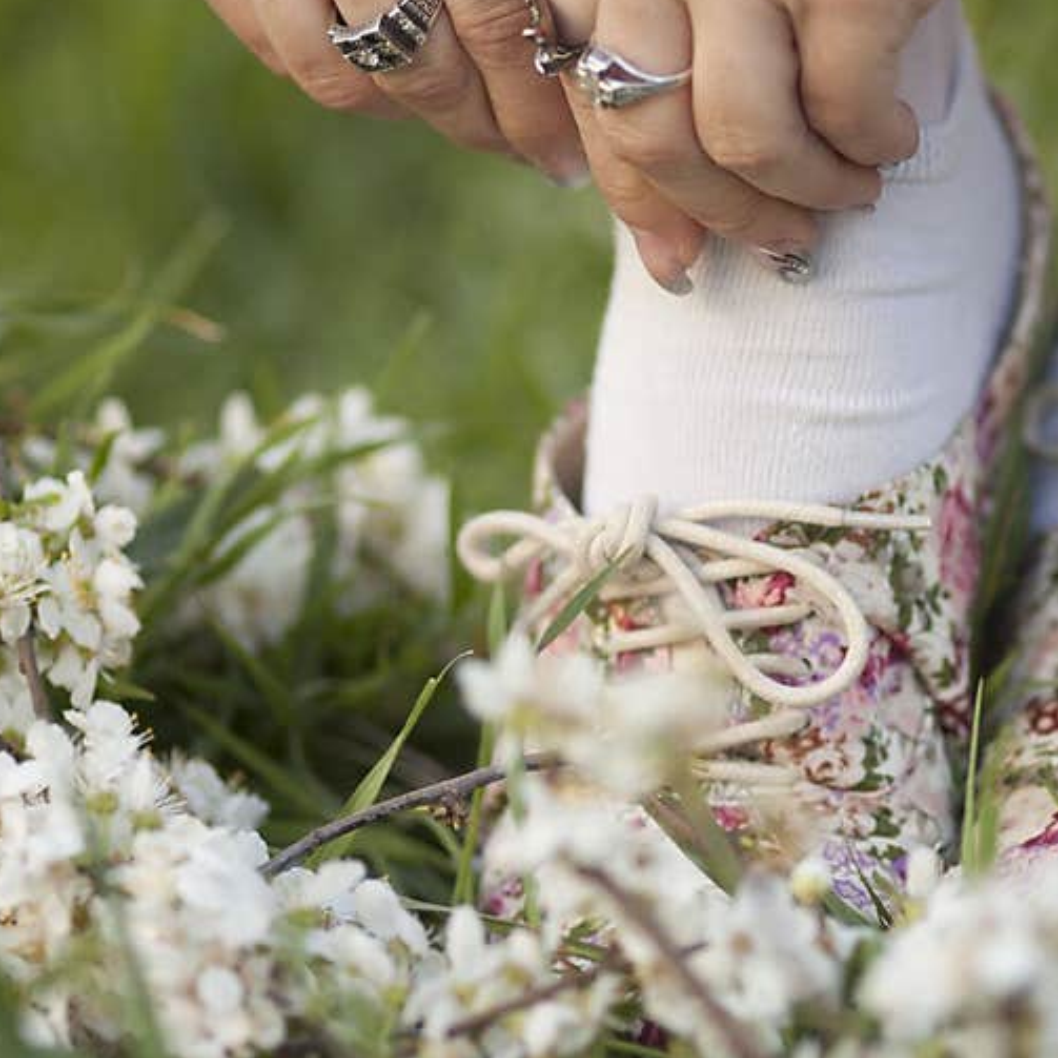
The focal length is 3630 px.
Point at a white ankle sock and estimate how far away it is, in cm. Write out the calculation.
Location: (821, 333)
Opposite edges: (589, 510), (1014, 160)
Apparent size = sqrt((1014 - 589)^2 + (510 - 160)^2) = 551 px
Real size ≈ 10.6 cm
Depth = focal length * real size / apparent size = 3630 * 10.6 / 551 = 69.8 cm
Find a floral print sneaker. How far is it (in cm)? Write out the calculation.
Location: (800, 617)
Opposite edges: (705, 756), (1046, 276)
Apparent size = sqrt((1046 - 705)^2 + (756 - 276)^2) = 589 px
Real size ≈ 11.1 cm
Depth = focal length * real size / apparent size = 3630 * 11.1 / 589 = 68.4 cm
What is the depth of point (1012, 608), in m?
0.759
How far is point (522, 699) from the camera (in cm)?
50.8
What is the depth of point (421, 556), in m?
0.781
